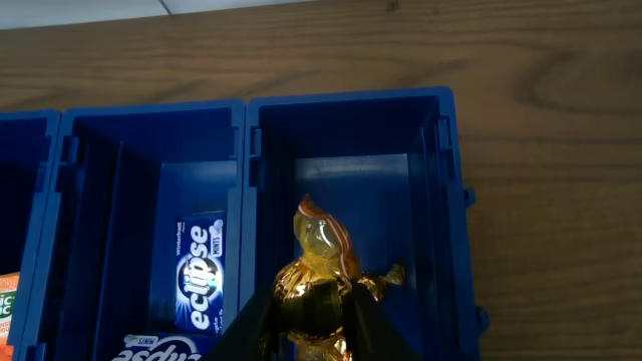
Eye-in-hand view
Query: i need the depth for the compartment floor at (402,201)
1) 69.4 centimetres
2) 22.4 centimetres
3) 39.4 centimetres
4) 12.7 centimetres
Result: 2
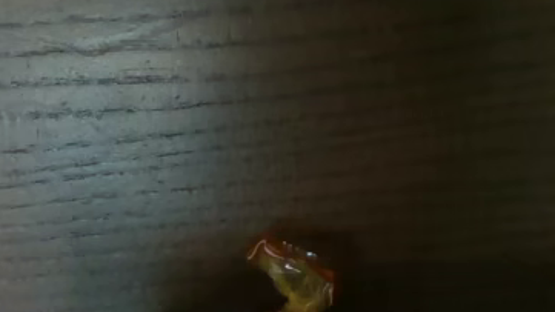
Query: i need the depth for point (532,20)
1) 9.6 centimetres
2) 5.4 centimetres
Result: 1
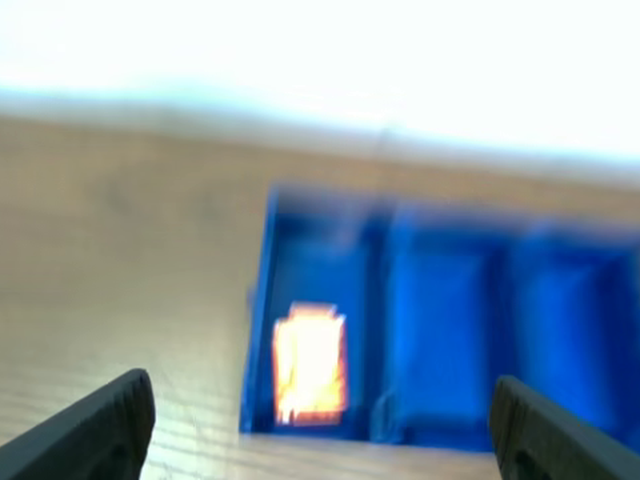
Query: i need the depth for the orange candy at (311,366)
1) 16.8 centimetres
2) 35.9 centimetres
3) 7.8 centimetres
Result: 2
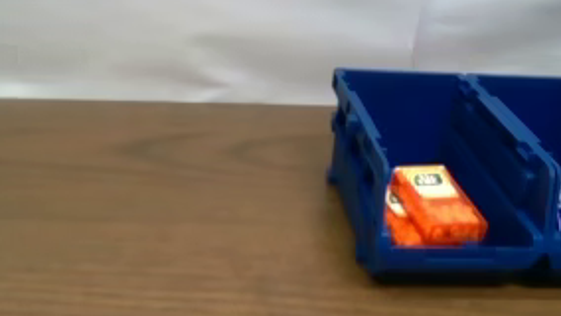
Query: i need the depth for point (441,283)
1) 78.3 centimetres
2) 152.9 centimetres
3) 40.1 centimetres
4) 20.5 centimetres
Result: 3
